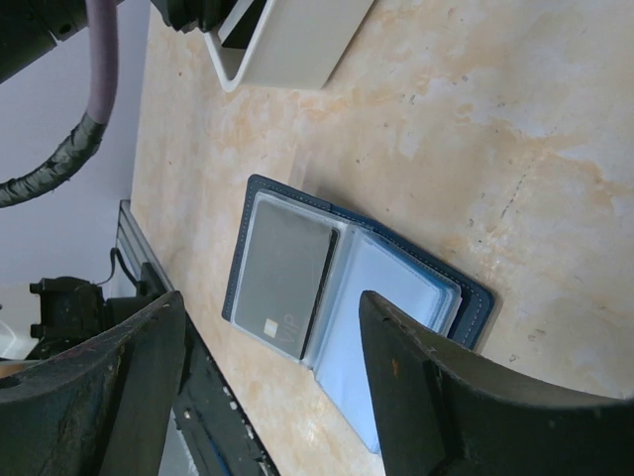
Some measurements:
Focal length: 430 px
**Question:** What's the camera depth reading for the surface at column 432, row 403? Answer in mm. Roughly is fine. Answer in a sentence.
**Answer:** I'd say 81 mm.

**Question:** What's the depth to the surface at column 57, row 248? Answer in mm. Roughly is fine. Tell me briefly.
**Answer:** 708 mm from the camera.

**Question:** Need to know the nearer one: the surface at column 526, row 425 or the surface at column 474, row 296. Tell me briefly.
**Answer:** The surface at column 526, row 425, it seems.

